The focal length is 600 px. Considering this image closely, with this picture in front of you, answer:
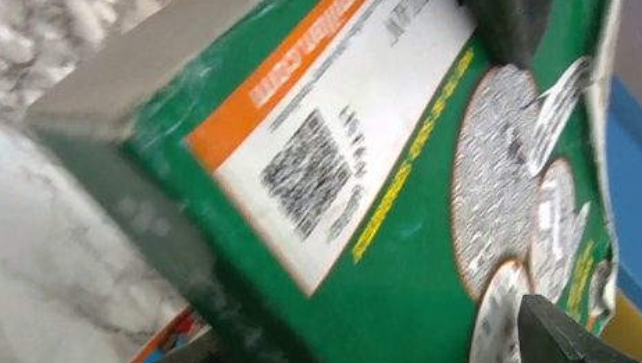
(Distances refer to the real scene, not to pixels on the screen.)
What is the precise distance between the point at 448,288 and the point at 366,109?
4.2 centimetres

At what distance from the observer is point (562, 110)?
0.156 metres

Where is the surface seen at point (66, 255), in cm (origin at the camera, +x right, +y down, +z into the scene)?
(-11.9, 3.6, 30.8)

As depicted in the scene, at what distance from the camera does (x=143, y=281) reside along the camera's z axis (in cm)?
32.0

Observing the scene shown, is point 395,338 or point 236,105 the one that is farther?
point 395,338

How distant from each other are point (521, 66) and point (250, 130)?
7.1 cm

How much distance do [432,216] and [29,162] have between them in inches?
10.78

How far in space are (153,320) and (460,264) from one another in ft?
0.761

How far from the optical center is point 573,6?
0.148 meters

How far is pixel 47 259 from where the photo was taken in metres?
0.303

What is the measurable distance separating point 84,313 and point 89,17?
189mm

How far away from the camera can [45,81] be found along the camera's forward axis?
0.356 metres

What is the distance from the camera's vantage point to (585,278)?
0.615ft

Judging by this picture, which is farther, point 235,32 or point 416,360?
point 416,360

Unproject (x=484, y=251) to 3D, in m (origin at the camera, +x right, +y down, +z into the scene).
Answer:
(0.034, 0.014, 0.122)

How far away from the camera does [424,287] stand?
10.3cm

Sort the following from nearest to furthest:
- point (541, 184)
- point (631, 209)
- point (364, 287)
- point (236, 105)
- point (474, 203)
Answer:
point (236, 105) → point (364, 287) → point (474, 203) → point (541, 184) → point (631, 209)

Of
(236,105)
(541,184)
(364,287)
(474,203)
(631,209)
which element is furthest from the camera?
(631,209)

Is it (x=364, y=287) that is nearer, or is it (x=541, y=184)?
(x=364, y=287)

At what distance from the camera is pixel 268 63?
72 mm

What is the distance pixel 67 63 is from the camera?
0.369 meters

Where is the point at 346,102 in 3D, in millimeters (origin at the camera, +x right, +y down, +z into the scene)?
(4, -11, 84)
